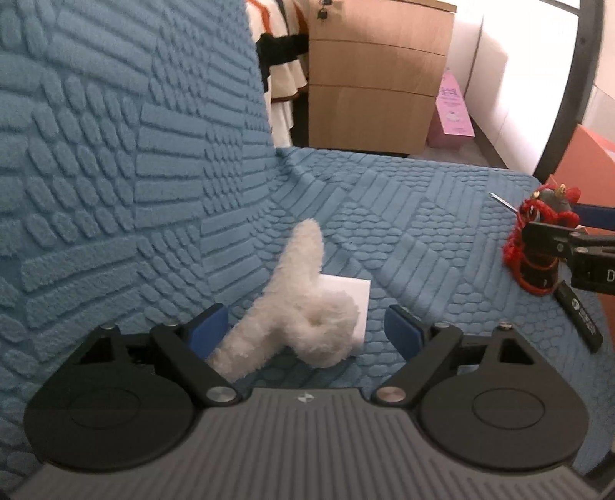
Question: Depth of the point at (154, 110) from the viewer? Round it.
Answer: I'd say 11 centimeters.

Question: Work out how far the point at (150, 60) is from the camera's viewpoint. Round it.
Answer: It's roughly 10 centimeters from the lens.

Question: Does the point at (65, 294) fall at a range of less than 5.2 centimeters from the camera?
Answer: Nope

